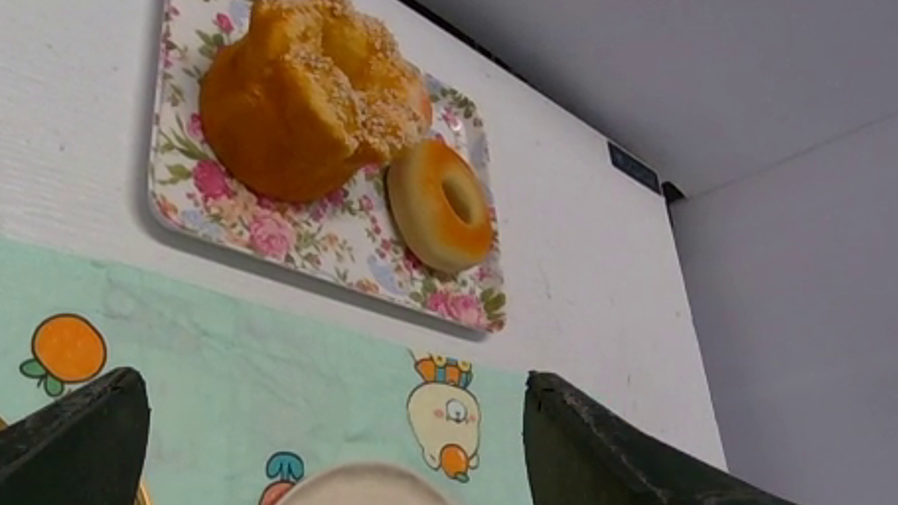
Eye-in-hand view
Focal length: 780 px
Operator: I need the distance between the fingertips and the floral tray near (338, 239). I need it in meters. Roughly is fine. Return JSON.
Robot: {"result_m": 0.36}
